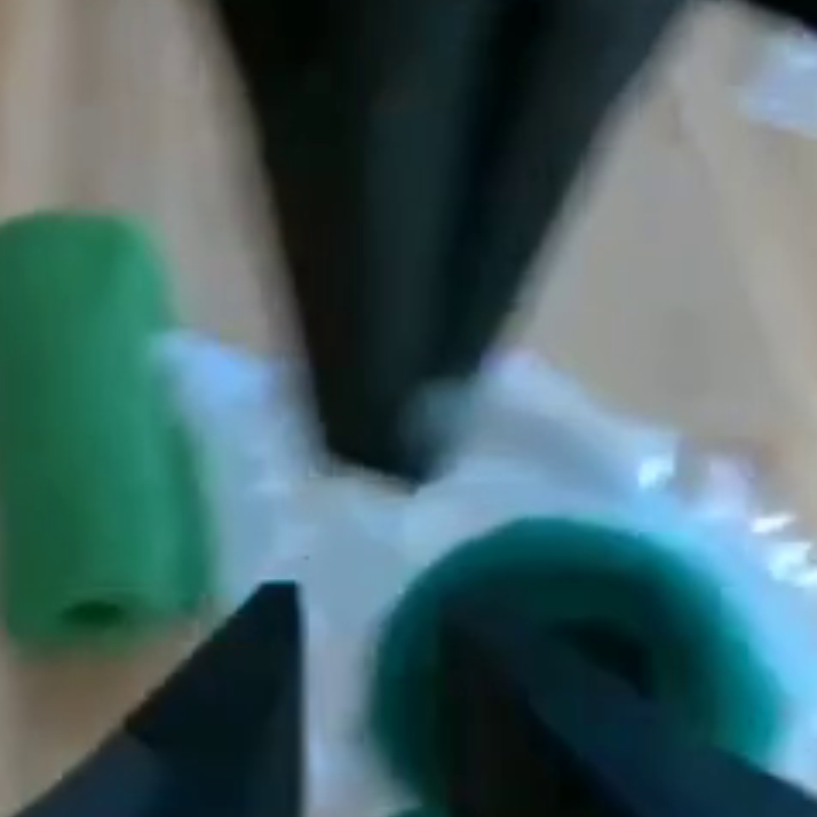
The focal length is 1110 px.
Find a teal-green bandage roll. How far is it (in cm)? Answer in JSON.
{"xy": [97, 502], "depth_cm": 24.0}
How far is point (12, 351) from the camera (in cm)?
26.0
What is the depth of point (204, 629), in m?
0.265
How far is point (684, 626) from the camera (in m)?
0.107
